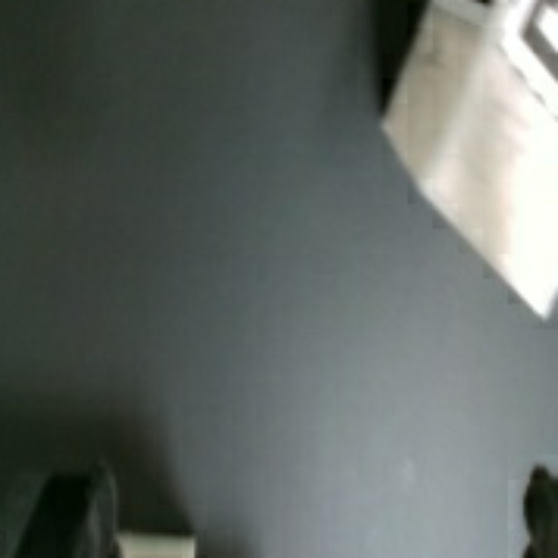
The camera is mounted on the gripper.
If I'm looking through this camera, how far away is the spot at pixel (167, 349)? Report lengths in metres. 0.125 m
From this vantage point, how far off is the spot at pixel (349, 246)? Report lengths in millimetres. 122 mm
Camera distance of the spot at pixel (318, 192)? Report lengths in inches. 4.7 in
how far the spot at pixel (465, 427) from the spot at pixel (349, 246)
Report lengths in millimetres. 45 mm
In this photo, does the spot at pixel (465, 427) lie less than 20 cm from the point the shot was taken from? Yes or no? yes
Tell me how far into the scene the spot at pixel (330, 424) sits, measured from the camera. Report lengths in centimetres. 13.2 cm
